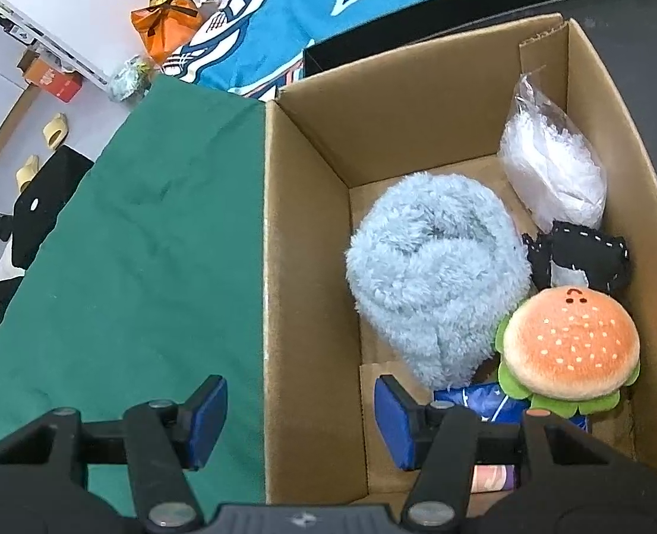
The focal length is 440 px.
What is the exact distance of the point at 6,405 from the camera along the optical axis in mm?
386

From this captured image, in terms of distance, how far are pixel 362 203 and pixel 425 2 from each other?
150mm

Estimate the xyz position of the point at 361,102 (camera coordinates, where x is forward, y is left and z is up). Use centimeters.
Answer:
(19.4, -1.6, 7.6)

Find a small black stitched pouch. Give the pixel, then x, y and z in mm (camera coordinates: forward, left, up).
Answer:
[575, 256], at (158, -99, 5)

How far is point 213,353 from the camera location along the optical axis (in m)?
0.282

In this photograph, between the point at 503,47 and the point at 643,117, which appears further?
the point at 643,117

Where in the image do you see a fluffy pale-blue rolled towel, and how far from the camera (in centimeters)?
(433, 274), 15.8 centimeters

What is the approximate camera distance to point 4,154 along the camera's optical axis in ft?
5.723

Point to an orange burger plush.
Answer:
[570,346]

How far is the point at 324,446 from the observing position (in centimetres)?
16.7

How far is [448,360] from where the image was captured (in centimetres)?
16.3

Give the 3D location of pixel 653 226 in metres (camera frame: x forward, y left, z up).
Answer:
(0.115, -0.106, 0.014)

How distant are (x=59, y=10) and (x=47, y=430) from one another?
1290 millimetres

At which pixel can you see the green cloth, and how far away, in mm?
[154, 238], 350 mm

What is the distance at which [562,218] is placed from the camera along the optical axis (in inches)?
6.39

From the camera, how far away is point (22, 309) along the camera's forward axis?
41.8cm

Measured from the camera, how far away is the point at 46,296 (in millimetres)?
401

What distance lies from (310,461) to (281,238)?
86 mm

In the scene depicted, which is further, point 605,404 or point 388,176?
point 388,176

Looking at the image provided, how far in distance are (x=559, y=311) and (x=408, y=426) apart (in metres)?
0.082
